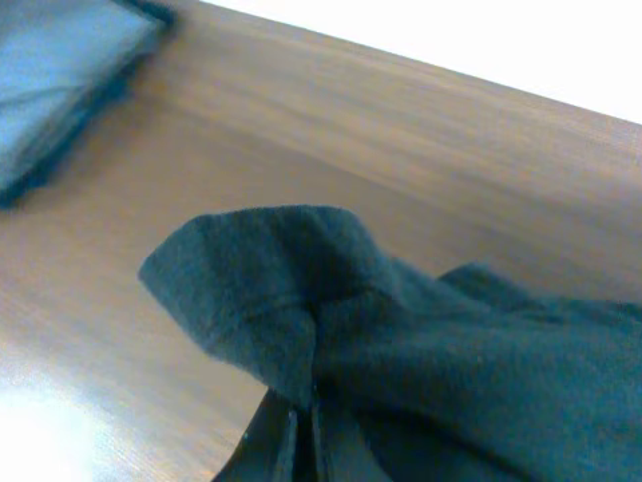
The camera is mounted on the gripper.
**Question:** Work out how far the surface at (149, 210) is from the camera's viewpoint.
**Answer:** Approximately 0.406 m

**Question:** Work out how far the surface at (551, 26) is from the camera's viewpoint.
**Answer:** Approximately 0.351 m

**Question:** In the actual world, the surface at (551, 26) is how far from the surface at (149, 210)?
**Answer:** Approximately 0.380 m

**Question:** the surface at (72, 188) vs the surface at (47, 356), which is further away
**Answer:** The surface at (72, 188)

